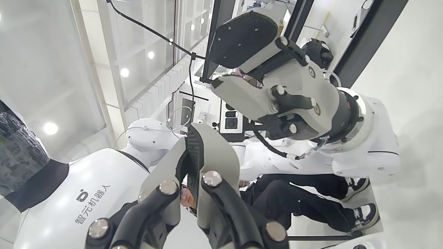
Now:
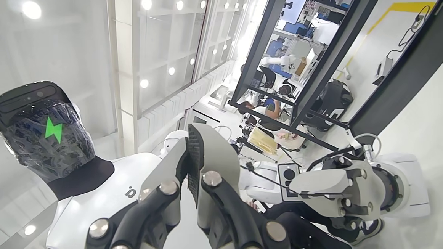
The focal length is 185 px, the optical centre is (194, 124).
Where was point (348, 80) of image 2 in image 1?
[326, 37]
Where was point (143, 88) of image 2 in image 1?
[125, 78]
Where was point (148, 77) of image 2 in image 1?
[128, 65]
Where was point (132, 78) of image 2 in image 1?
[110, 69]
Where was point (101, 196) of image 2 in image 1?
[53, 204]
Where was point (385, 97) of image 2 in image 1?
[360, 49]
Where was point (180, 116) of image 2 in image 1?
[167, 100]
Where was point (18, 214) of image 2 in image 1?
hidden
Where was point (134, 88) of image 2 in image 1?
[114, 79]
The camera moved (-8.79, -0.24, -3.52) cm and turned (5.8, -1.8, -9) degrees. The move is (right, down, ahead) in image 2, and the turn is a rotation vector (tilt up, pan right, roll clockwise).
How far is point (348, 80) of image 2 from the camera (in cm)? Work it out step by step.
Same point in image 1: (326, 37)
Lens distortion: too large to triangulate
Depth by eye ≈ 217.5 cm
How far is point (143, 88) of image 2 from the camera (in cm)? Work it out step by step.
Same point in image 1: (125, 78)
Lens distortion: small
Without the rotation = (125, 78) rotated by (-5.8, 1.8, 9) degrees = (139, 88)
Disparity in x = 139 - 143 = -4 px, too small to triangulate
Depth by eye ≈ 440.1 cm
